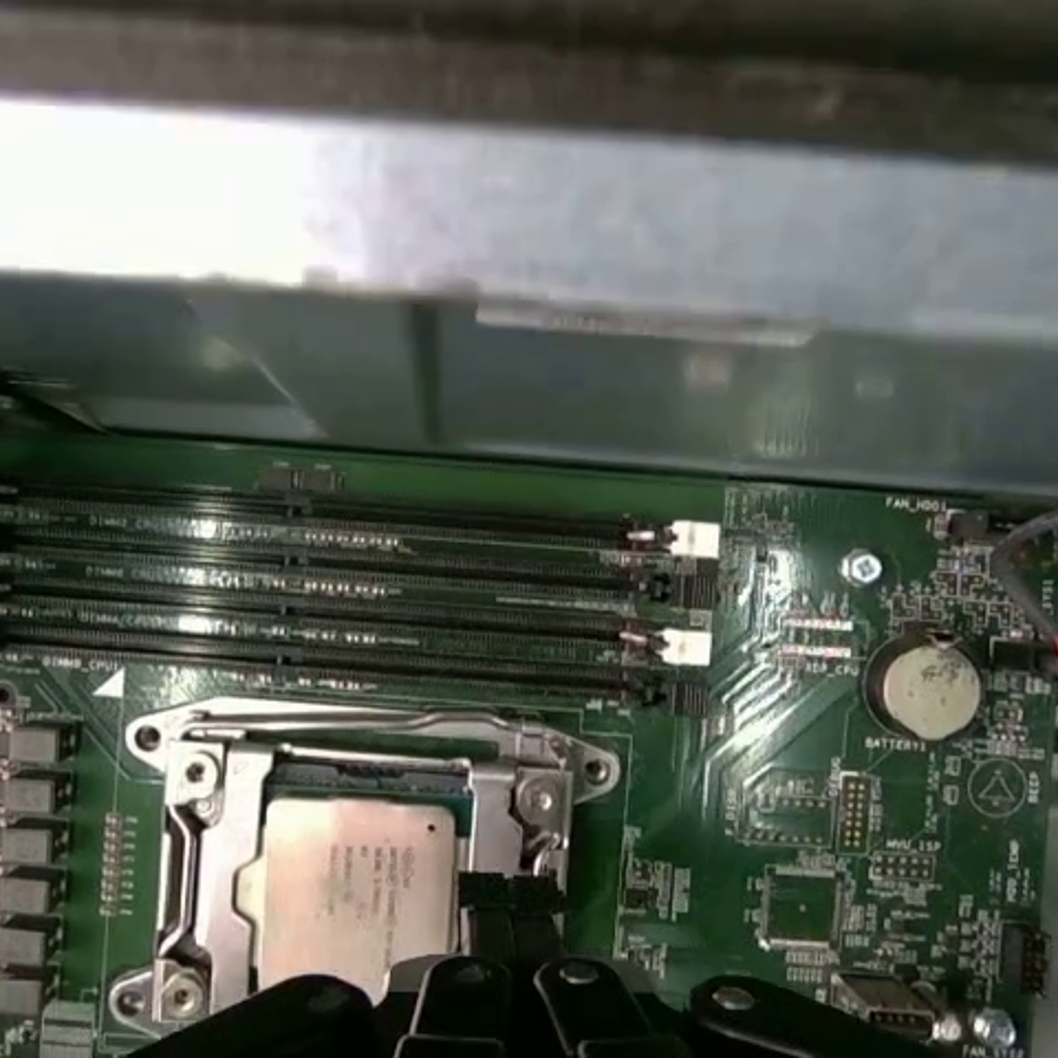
grip width for the coin battery ... 0.023 m
point-to-point distance the cpu cover near (206,880)–the coin battery near (926,686) ... 0.152 m
depth reading for the coin battery ... 0.176 m
the cpu cover depth estimate ... 0.177 m
